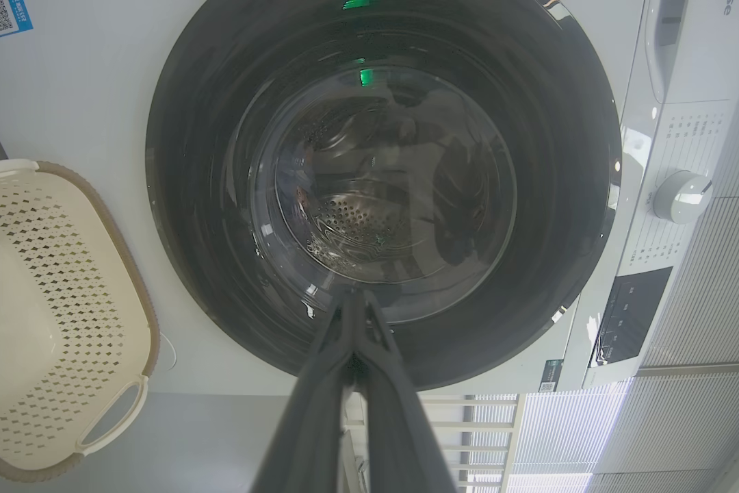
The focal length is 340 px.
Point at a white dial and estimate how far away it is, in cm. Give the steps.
Pixel: (683, 194)
Edges: (674, 222), (691, 172)
Apparent span = sqrt((691 - 674)^2 + (222 - 172)^2) = 53 px
True span ≈ 5.3 cm
Depth = focal length * true span / apparent span = 340 * 5.3 / 53 = 34.0 cm
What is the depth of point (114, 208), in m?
0.398
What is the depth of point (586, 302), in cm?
41.6
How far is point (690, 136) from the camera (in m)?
0.328
